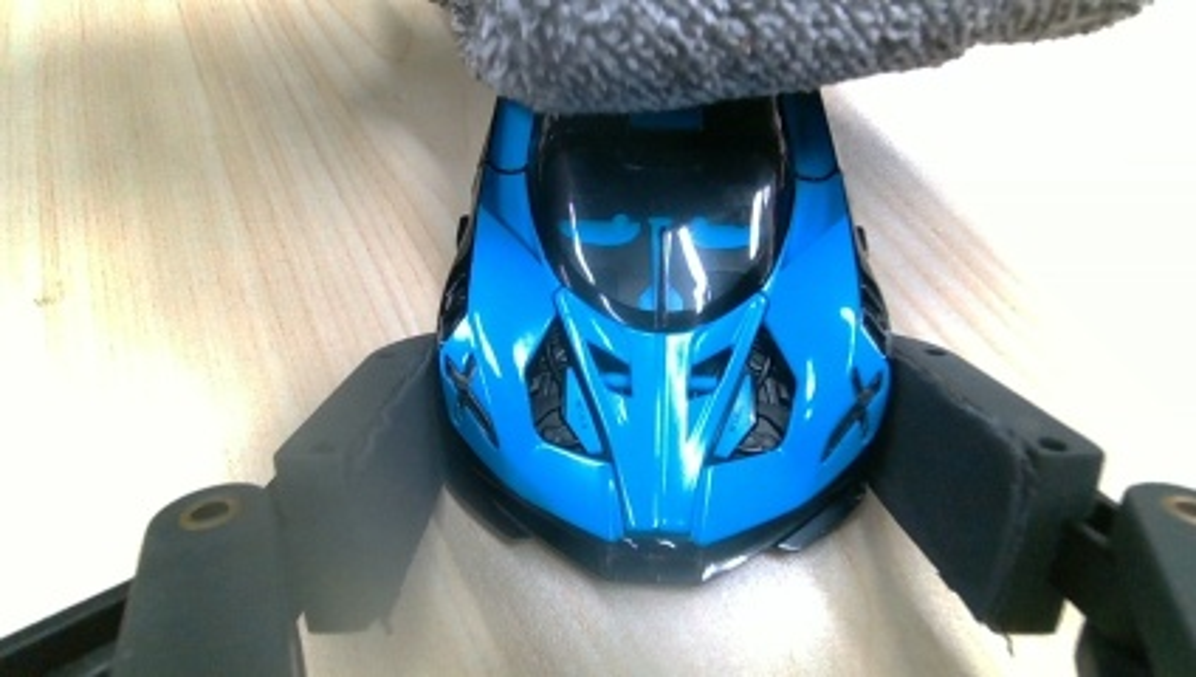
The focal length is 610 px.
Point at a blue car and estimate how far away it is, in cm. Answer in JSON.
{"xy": [661, 334], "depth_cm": 7.7}
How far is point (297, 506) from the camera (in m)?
0.062
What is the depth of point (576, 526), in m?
0.073
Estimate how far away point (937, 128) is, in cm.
14.4
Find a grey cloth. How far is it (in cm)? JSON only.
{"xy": [571, 55], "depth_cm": 7.0}
